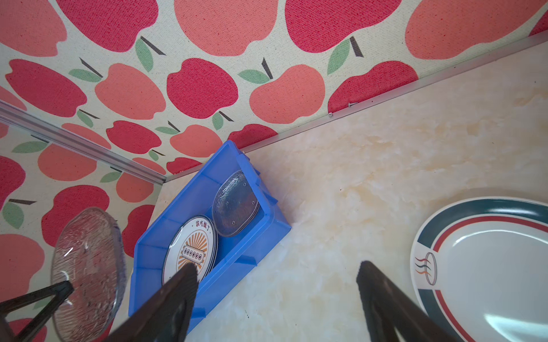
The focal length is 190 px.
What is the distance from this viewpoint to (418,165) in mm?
305

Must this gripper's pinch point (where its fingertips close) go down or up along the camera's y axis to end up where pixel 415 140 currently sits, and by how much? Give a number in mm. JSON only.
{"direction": "up", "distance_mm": 86}

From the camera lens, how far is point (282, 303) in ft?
1.073

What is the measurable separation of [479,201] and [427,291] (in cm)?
12.1

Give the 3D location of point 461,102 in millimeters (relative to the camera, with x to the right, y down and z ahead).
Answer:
(298, -92, 309)

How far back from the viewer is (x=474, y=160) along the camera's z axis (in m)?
0.269

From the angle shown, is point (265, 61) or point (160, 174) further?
point (160, 174)

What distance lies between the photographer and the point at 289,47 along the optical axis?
1.195 ft

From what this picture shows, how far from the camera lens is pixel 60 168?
600mm

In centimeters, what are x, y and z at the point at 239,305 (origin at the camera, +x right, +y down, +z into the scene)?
(-7.1, 25.7, 37.0)

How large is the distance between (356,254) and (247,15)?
0.412 meters

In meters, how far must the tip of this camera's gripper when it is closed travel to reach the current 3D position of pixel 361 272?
0.042

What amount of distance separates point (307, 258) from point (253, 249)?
9.6 centimetres

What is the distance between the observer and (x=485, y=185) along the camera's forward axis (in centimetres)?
25.1

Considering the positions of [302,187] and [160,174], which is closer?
[302,187]

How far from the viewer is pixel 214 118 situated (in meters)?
0.529

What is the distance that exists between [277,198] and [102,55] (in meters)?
0.470

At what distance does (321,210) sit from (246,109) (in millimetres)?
299

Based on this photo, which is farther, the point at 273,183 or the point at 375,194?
the point at 273,183

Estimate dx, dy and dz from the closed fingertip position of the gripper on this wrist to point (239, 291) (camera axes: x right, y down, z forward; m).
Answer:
(-0.073, 0.190, 0.288)

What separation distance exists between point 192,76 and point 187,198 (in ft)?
0.908

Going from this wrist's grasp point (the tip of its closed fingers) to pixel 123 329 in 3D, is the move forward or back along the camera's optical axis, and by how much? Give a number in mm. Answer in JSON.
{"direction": "back", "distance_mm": 37}

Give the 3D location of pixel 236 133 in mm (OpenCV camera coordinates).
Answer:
(-120, -83, 570)

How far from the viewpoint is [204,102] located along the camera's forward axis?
48.7 cm

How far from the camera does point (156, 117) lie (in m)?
0.543

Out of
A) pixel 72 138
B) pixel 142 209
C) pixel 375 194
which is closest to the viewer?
pixel 375 194

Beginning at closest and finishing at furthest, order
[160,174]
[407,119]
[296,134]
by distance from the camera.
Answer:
[407,119]
[296,134]
[160,174]
